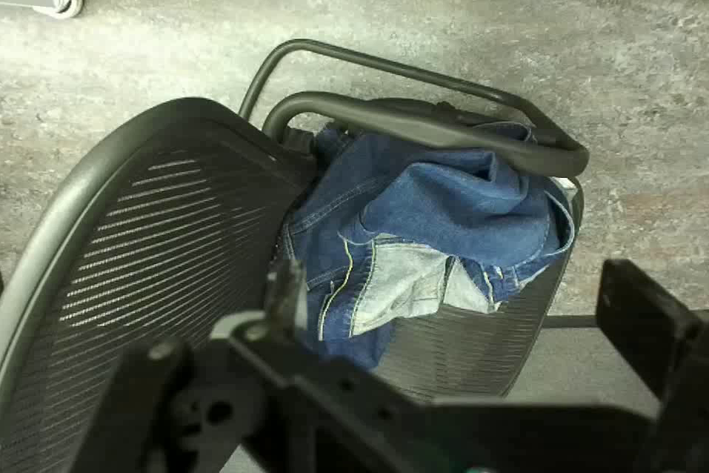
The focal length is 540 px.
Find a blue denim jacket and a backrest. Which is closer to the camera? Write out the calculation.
Blue denim jacket: pixel (422, 229), depth ~ 55.8 cm
Backrest: pixel (146, 256), depth ~ 42.4 cm
Compare the depths: 42.4 < 55.8
Closer: backrest
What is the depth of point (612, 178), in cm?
125.7
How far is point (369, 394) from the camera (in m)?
0.088
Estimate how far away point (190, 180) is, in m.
0.424
